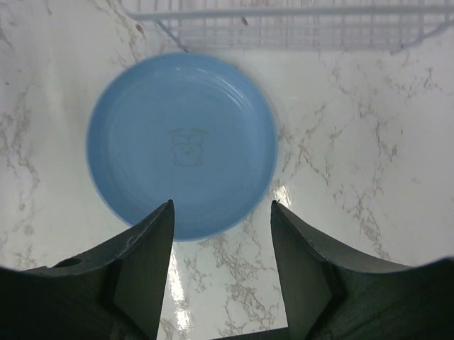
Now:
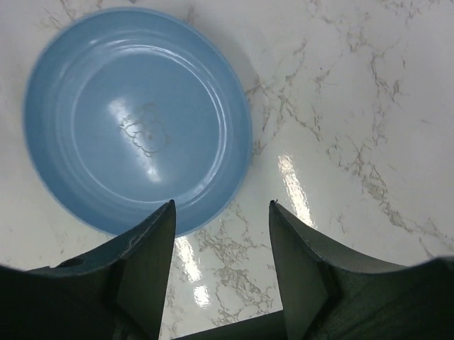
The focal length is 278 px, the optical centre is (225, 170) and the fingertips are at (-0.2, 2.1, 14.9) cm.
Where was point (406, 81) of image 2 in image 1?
[402, 147]
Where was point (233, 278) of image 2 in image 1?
[242, 294]
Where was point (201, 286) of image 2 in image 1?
[213, 298]
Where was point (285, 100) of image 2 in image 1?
[304, 149]
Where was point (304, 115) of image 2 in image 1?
[318, 163]
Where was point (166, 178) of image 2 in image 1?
[192, 190]
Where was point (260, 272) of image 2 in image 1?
[266, 292]
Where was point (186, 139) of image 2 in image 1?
[218, 163]
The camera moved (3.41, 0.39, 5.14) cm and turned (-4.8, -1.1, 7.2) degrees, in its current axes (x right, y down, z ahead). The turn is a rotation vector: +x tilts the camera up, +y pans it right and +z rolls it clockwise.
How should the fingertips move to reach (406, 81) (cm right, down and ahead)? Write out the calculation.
Match in image 1: (402, 147)
Lens distortion: small
Corrected for the turn = (402, 147) rotated by (4.8, 1.1, -7.2) degrees = (406, 100)
Disparity in y = 100 - 81 = 19 px
Pixels from centre = 100 - 170 = -70 px
Depth = (focal length × move down - pixels from centre × move ahead) / disparity = (278 × 0.39 - (-70) × 5.14) / 19 = (108.42 - (-359.8)) / 19 = 468.22 / 19 = 24.6 cm
Right of the camera ≈ 16.2 cm
Down from the camera ≈ -8.0 cm
From the fingertips = (right, down, depth) - fingertips = (16.2, -8.0, 24.6) - (-0.2, 2.1, 14.9) = (16.4, -10.1, 9.7) cm
Between the fingers? no
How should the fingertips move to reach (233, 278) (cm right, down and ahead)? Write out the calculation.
Match in image 1: (242, 294)
Lens distortion: small
Corrected for the turn = (242, 294) rotated by (4.8, 1.1, -7.2) degrees = (260, 264)
Disparity in x = 260 - 233 = 27 px
Pixels from centre = 260 - 225 = 35 px
Depth = (focal length × move right - pixels from centre × move ahead) / disparity = (278 × 3.41 - 35 × 5.14) / 27 = (947.98 - 179.9) / 27 = 768.08 / 27 = 28.4 cm
Right of the camera = (x - centre x) × depth / focal length = (233 - 225) × 28.4 / 278 = 0.8 cm
Down from the camera = (y - centre y) × depth / focal length = (278 - 170) × 28.4 / 278 = 11.0 cm
From the fingertips = (right, down, depth) - fingertips = (0.8, 11.0, 28.4) - (-0.2, 2.1, 14.9) = (1.0, 8.9, 13.5) cm
Between the fingers? no
